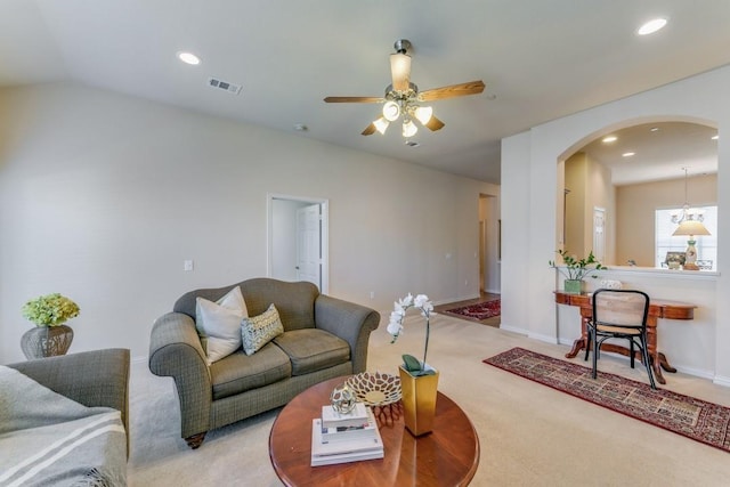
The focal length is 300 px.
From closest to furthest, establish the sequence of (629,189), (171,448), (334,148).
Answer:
1. (171,448)
2. (334,148)
3. (629,189)

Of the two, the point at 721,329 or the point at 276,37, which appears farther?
the point at 721,329

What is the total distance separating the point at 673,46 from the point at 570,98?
0.89m

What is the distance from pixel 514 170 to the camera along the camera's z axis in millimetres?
4395

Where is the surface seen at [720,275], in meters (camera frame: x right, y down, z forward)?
(3.28, 0.29, 2.76)

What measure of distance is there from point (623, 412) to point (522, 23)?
3014 millimetres

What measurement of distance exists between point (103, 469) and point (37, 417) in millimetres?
570

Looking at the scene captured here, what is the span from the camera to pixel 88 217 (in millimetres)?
3080

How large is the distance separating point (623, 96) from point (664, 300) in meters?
2.21

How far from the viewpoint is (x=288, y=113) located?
3.66 m

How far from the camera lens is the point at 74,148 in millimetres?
3027

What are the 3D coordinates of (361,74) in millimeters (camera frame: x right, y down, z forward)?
(-37, -1579, 2799)

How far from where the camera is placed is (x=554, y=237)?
12.7 ft

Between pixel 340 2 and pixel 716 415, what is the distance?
404 centimetres

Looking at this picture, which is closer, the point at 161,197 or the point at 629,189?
the point at 161,197

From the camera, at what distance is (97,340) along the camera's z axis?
10.3 ft

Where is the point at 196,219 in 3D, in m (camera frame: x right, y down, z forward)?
(-2.05, -0.29, 3.65)

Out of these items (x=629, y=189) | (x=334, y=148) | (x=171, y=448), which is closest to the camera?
(x=171, y=448)

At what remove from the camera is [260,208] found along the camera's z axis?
411 cm

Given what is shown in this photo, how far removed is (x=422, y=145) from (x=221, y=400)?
4.30 metres

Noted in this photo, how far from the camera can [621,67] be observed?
8.83 feet

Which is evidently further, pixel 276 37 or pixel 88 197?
pixel 88 197

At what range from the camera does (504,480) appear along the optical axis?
1665 millimetres
